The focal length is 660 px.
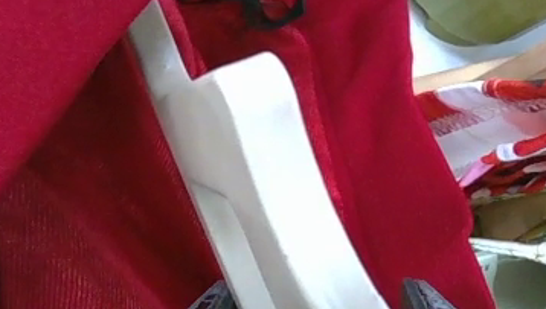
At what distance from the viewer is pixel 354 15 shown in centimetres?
22.2

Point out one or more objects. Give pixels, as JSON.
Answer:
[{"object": "hanger", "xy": [272, 140]}]

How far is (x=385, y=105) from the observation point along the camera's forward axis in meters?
0.213

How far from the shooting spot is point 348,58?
8.67 inches

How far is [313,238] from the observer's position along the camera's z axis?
4.29 inches
